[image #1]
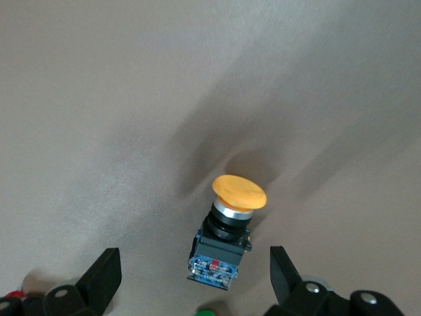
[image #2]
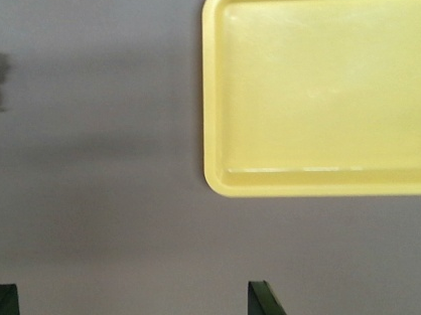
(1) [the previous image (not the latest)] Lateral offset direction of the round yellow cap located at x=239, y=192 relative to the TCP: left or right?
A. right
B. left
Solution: A. right
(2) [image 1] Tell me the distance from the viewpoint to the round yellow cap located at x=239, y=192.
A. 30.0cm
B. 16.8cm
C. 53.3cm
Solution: B. 16.8cm
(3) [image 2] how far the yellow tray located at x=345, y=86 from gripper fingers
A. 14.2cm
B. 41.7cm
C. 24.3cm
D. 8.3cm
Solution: B. 41.7cm
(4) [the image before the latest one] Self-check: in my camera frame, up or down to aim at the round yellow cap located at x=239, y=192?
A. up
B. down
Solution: A. up
